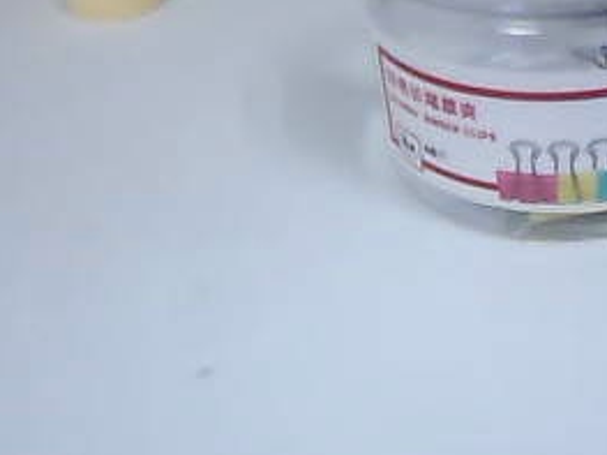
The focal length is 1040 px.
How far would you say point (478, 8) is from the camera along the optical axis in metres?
0.225

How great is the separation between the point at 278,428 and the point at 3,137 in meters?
0.162

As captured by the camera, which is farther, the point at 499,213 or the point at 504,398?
the point at 499,213

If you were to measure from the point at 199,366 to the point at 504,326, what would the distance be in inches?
2.73

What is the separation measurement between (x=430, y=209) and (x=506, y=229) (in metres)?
0.024

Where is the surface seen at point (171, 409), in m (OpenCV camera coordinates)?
(-0.028, 0.039, 0.230)

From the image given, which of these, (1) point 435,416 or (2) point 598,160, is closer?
(1) point 435,416

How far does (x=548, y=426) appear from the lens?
205 mm

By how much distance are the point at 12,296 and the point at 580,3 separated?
0.507 ft

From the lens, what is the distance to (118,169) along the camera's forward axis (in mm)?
313

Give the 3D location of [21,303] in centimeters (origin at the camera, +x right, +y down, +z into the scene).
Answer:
(-6.9, 1.9, 27.1)

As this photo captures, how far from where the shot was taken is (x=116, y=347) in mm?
251

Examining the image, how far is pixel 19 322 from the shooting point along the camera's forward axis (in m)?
0.265

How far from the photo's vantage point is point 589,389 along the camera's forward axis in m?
0.211

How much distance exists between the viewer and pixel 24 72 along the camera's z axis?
0.373 m

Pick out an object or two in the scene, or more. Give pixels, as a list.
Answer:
- round transparent plastic box (568, 12)

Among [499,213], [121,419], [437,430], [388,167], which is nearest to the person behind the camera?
[437,430]

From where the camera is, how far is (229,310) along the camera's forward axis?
0.831 feet
